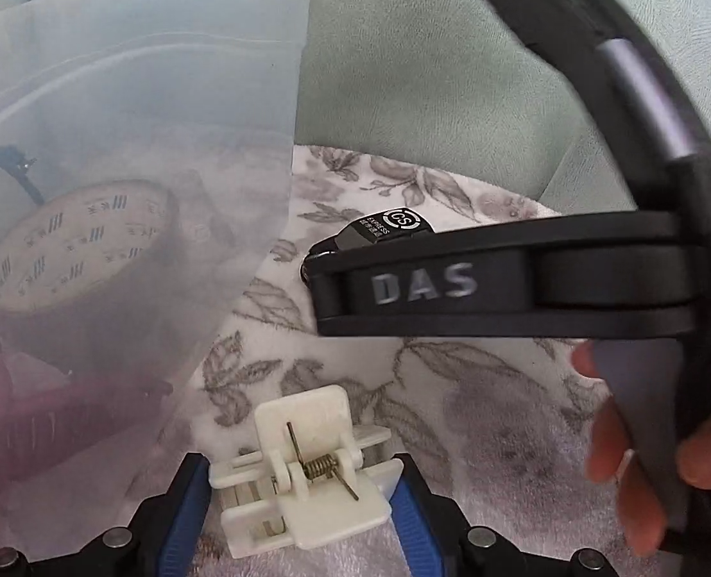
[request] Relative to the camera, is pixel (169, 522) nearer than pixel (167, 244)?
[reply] Yes
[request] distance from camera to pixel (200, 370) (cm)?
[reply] 13.7
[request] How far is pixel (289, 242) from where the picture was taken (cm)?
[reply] 20.0
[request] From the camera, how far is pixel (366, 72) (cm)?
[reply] 22.2
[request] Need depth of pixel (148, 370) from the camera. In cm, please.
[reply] 11.1
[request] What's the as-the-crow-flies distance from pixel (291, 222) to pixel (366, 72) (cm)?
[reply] 11.0
